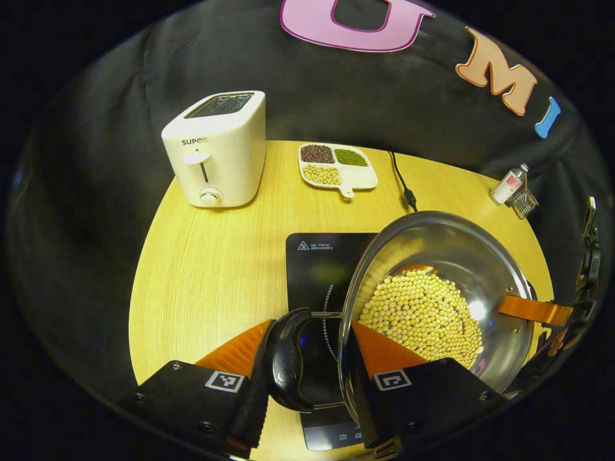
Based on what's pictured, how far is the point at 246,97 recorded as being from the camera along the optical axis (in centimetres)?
27.9

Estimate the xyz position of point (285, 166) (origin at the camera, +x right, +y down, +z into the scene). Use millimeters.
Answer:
(-43, -142, 378)

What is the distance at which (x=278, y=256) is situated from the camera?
0.869 ft

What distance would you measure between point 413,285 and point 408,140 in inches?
16.49

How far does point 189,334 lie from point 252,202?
0.780 feet

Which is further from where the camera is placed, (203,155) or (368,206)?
(368,206)

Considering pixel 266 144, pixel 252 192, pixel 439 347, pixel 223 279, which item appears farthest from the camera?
pixel 266 144

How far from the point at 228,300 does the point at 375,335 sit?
17.9cm

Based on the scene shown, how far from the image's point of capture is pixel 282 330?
0.12m

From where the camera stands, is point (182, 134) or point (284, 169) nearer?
point (182, 134)

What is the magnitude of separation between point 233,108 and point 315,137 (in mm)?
211

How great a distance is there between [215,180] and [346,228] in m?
0.20

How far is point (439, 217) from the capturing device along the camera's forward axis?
172 mm

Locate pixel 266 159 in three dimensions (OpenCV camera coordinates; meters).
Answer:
(-0.084, -0.164, 0.386)

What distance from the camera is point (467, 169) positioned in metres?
0.49

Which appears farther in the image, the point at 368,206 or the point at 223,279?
the point at 368,206

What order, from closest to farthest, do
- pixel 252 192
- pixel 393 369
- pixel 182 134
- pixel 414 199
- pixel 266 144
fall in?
1. pixel 393 369
2. pixel 182 134
3. pixel 252 192
4. pixel 414 199
5. pixel 266 144

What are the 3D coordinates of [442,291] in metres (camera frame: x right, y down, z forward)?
(0.163, 0.082, 0.197)

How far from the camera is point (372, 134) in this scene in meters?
0.42

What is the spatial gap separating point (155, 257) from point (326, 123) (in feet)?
1.44

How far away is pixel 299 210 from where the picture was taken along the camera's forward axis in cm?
31.6

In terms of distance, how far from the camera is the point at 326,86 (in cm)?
31.2

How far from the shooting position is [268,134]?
0.42 meters
